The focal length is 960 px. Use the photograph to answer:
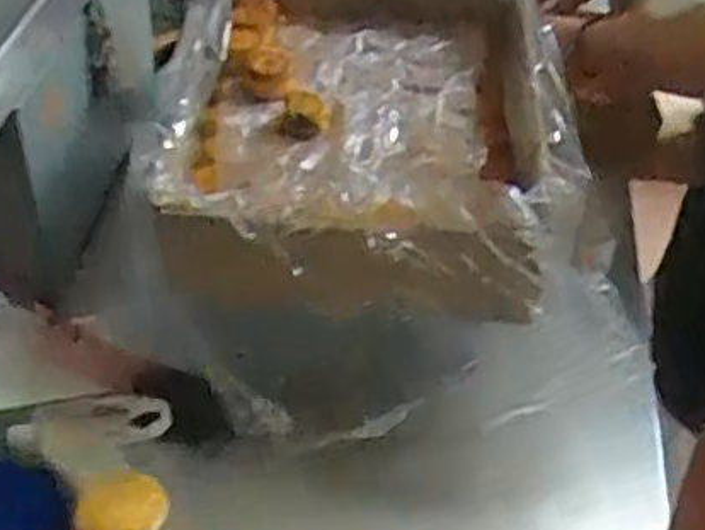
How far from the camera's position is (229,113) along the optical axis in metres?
0.865

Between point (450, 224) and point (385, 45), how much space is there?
1.077ft

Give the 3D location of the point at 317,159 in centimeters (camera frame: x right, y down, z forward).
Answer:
(-3.0, -9.0, 82.8)

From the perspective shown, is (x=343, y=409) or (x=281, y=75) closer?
(x=343, y=409)

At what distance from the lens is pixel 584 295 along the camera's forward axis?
740 mm

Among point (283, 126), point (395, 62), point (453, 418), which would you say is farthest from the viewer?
point (395, 62)

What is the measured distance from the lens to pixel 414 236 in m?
0.686

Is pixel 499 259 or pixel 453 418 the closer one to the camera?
pixel 499 259

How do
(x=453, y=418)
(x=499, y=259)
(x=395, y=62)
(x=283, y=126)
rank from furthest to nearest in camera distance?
(x=395, y=62), (x=283, y=126), (x=453, y=418), (x=499, y=259)

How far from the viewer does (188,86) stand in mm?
869

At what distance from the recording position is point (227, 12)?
38.18 inches

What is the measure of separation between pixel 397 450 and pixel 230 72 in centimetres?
37.1

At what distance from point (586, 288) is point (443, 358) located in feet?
0.398

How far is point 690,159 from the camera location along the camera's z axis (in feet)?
3.700

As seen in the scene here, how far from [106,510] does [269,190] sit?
0.936 feet

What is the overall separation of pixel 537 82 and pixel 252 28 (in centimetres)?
28.9

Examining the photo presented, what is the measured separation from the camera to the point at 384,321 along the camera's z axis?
722mm

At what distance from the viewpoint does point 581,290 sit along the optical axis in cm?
73.5

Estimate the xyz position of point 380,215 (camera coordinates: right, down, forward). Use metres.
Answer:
(0.021, -0.037, 0.729)

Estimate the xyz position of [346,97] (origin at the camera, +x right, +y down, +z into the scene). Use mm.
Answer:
(-6, -153, 891)

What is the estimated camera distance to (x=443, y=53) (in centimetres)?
95.9

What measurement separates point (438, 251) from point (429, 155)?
17.1 cm

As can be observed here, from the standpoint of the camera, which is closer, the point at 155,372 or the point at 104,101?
the point at 155,372
